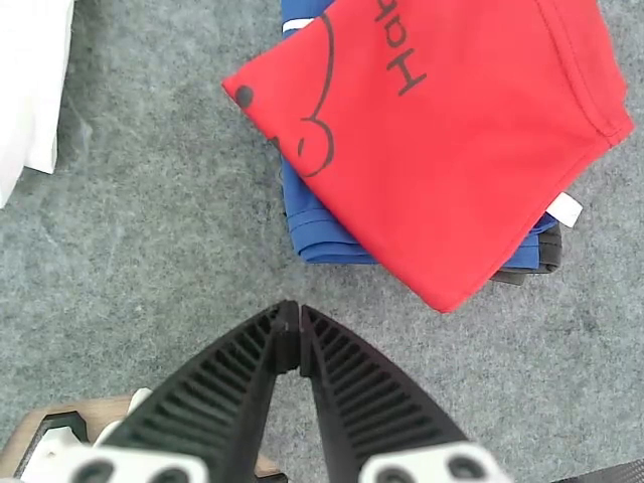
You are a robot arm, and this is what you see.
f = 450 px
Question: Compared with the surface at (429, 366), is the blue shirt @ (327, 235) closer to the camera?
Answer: Yep

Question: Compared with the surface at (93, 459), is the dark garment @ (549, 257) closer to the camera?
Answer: Nope

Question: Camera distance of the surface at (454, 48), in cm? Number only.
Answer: 22.0

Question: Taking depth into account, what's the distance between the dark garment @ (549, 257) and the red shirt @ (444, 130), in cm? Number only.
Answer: 9.7

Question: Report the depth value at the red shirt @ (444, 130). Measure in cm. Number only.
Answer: 22.1

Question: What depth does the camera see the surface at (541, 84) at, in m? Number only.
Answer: 0.230

